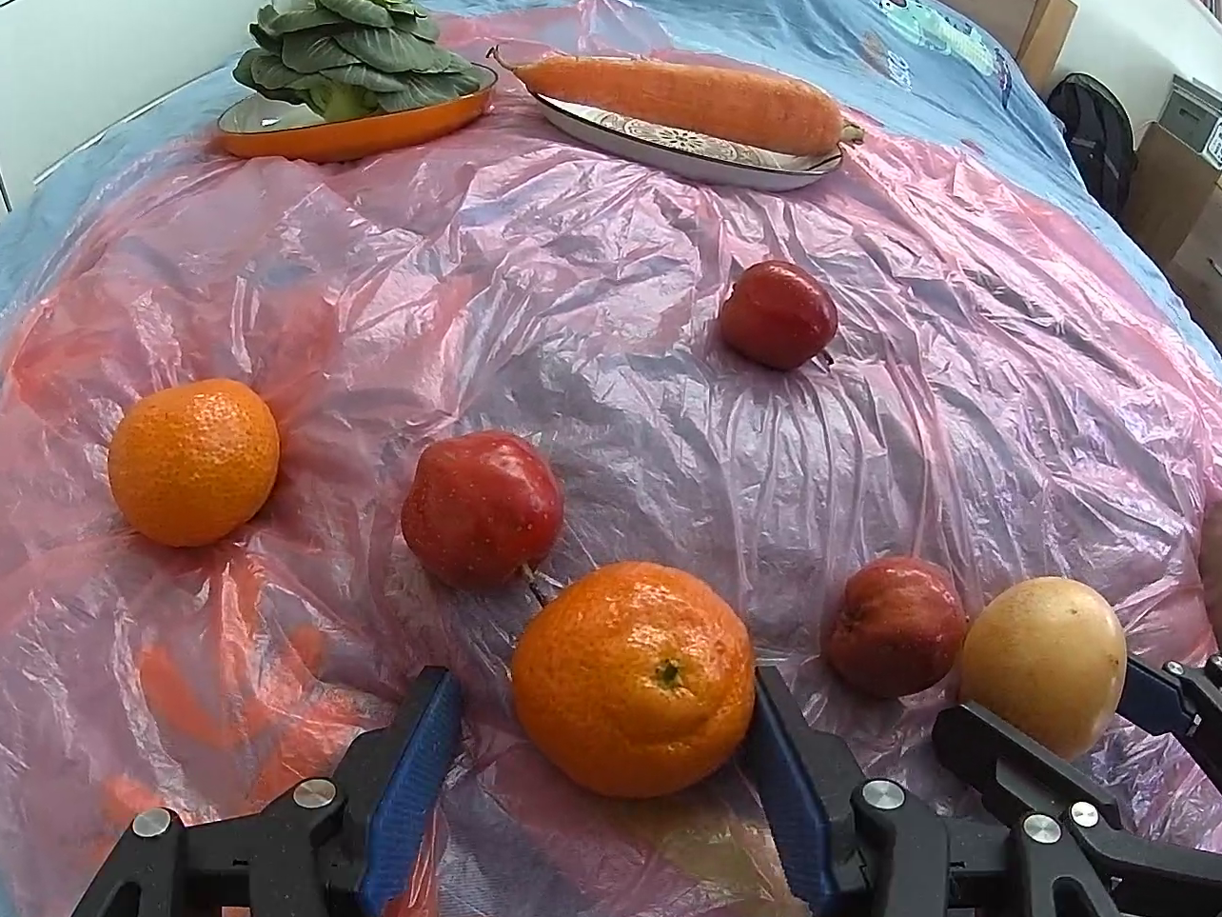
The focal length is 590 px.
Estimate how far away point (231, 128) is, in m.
0.226
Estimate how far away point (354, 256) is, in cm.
16.1
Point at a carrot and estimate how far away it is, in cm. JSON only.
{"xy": [687, 101], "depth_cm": 24.6}
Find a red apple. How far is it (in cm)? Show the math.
Location: (483, 510)
Opposite edges: (401, 509), (563, 509)
Size in the image = 563 - 401 = 162 px
Actual size ≈ 3.2 cm
Depth = focal length · actual size / size in the image = 590 · 3.2 / 162 = 11.7 cm
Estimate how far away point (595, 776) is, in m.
0.095
